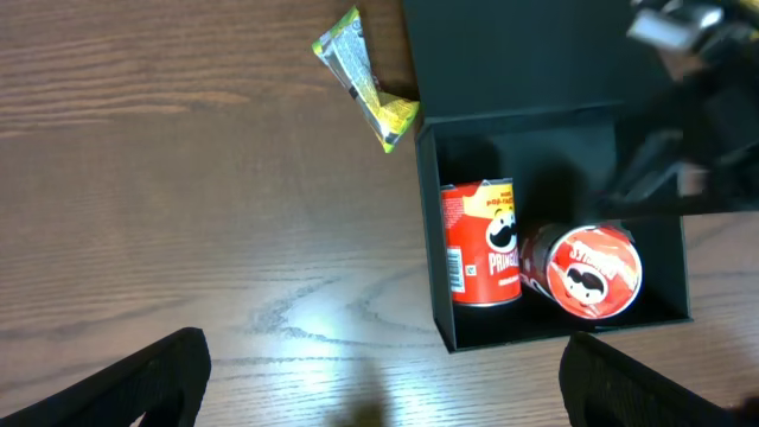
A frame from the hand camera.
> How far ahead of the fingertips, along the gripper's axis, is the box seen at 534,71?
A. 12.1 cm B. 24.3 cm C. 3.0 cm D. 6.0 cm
B
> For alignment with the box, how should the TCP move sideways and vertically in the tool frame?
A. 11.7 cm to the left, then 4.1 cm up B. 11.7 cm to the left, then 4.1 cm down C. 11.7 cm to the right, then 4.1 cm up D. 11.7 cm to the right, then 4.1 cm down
C
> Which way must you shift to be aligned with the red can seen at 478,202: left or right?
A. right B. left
A
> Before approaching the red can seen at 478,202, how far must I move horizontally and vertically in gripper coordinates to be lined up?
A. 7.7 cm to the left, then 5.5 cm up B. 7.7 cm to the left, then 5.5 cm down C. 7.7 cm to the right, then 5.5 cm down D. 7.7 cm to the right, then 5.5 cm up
C
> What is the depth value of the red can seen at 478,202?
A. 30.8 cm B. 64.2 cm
A
